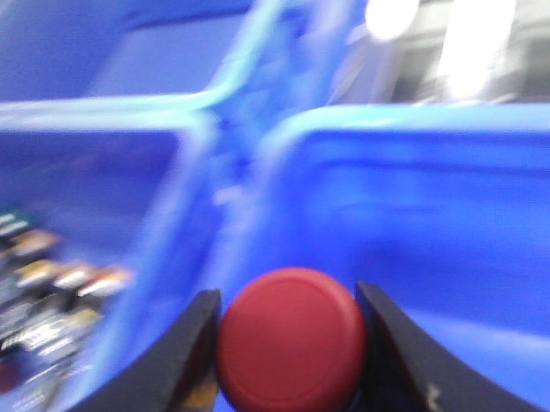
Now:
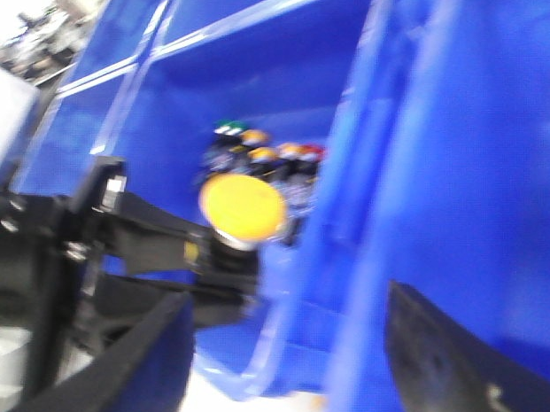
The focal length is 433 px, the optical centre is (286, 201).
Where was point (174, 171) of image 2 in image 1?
out of view
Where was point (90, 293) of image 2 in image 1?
out of view
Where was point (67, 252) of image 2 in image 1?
out of view
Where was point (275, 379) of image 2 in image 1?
out of view
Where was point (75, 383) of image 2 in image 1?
on the gripper
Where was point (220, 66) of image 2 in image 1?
out of view
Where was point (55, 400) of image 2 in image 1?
on the gripper
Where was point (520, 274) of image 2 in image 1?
out of view
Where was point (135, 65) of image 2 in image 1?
out of view
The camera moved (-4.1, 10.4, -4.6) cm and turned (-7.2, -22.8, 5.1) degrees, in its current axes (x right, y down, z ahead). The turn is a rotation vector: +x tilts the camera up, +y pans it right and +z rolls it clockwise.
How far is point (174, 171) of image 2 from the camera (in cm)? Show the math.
Same point in image 1: out of view, so can't triangulate
Depth ≈ 63.8 cm
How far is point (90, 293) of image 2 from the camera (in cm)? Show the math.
Same point in image 1: out of view, so can't triangulate
Depth ≈ 19.5 cm
